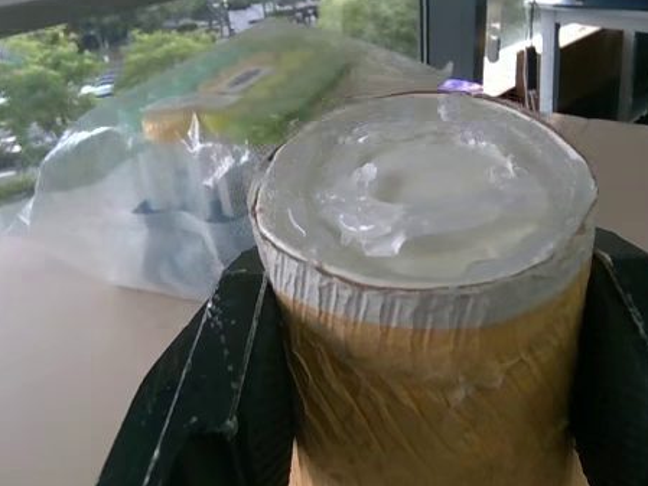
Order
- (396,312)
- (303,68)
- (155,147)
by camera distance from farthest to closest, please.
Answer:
(303,68) → (155,147) → (396,312)

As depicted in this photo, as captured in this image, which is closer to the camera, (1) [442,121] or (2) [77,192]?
(1) [442,121]

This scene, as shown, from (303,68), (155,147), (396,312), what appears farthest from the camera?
(303,68)

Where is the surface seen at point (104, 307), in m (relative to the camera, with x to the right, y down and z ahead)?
(-0.149, 0.044, 0.403)

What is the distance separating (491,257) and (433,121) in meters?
0.036

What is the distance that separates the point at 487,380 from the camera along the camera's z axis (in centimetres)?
6.4

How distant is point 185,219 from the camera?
15.02 inches

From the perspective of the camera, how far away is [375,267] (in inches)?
2.50

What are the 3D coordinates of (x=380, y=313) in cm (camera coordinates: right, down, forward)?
(0.6, 0.8, 6.2)

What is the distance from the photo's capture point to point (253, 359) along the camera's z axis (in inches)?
2.55

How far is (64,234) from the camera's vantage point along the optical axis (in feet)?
1.370

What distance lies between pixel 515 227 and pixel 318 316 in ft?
0.085

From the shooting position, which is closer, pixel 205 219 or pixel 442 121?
pixel 442 121

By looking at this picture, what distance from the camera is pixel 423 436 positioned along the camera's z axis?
0.068 m

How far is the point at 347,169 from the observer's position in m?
0.083

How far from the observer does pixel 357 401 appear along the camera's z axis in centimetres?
6.9

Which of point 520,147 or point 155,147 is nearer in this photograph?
point 520,147

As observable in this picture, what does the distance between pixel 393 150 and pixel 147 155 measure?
30.8 centimetres

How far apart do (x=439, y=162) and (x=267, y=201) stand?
2.6 cm

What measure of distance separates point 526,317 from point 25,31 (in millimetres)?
702

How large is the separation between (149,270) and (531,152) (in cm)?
37.0

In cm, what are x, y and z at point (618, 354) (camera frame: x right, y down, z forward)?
(3.4, 1.3, 6.4)

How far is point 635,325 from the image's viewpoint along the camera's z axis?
61mm
